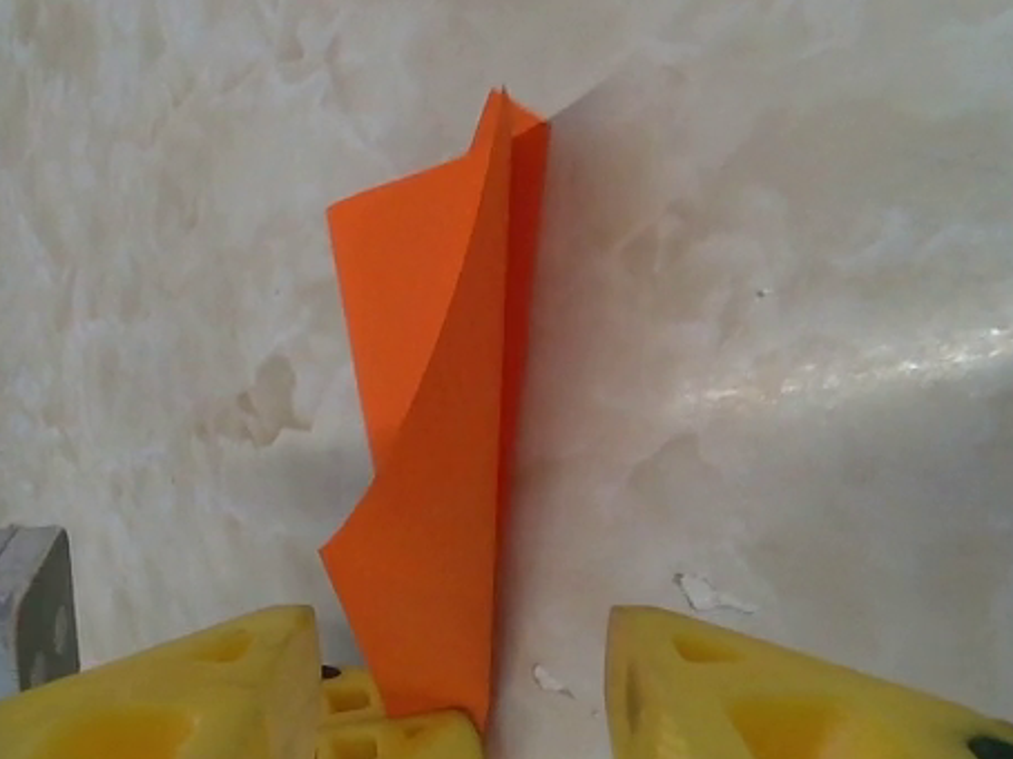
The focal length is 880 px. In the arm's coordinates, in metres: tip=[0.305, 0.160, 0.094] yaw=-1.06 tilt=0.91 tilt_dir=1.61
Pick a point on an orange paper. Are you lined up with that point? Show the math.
Orange paper: pixel (436, 246)
Going straight down, the gripper lands at: (834, 495)
Gap right in the image ≈ -0.095 m
Gap up in the image ≈ 0.042 m
Image right, in the arm's axes = (cos(yaw), sin(yaw)) = (cos(-1.06), sin(-1.06)) = (0.489, -0.872)
Image up, in the arm's axes = (-sin(yaw), cos(yaw)) = (0.872, 0.489)
Move = gap right × image right + gap up × image up = -0.095 × (0.489, -0.872) + 0.042 × (0.872, 0.489) = (-0.010, 0.103) m
New position = tip + move = (0.305, 0.160) + (-0.010, 0.103) = (0.295, 0.263) m
Length of the move = √((-0.010)² + 0.103²) = 0.103 m
Lined up (within 0.02 m)? 0.103 ≥ 0.02, so no
